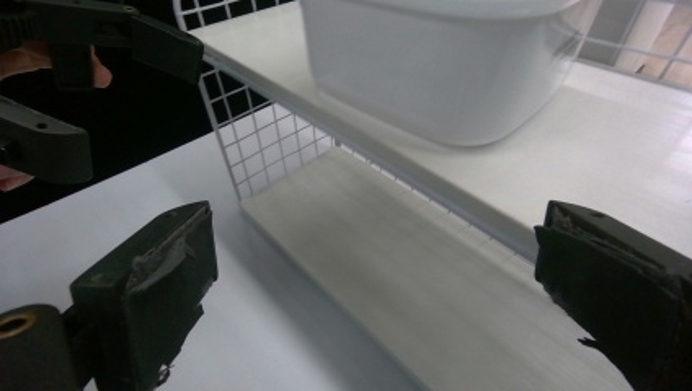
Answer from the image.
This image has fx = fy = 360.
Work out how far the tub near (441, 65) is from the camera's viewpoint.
5.2 in
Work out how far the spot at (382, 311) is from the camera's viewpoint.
12.0 in
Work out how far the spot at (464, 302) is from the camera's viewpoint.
12.1 in
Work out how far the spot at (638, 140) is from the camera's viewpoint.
6.2 in
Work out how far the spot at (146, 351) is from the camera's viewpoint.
2.4 in
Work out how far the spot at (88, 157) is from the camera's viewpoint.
4.8 in
